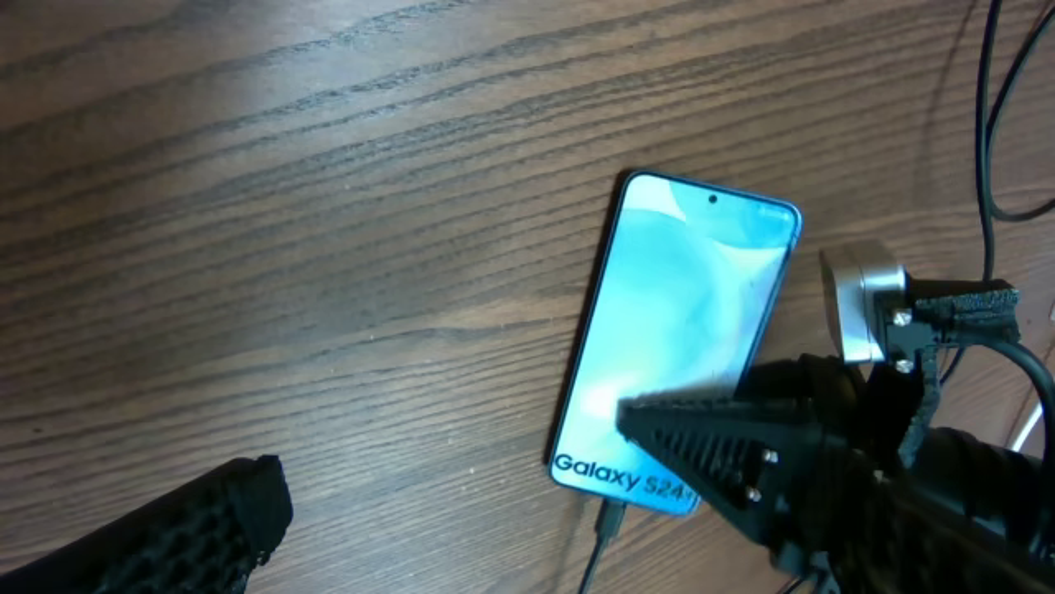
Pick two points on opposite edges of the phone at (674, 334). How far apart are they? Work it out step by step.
True span: about 16.2 cm
Edges: (627, 503), (716, 186)
Apparent span = sqrt((716 - 627)^2 + (503 - 186)^2) = 329 px
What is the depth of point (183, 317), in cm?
17.7
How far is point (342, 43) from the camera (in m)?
0.17
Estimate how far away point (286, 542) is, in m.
0.22
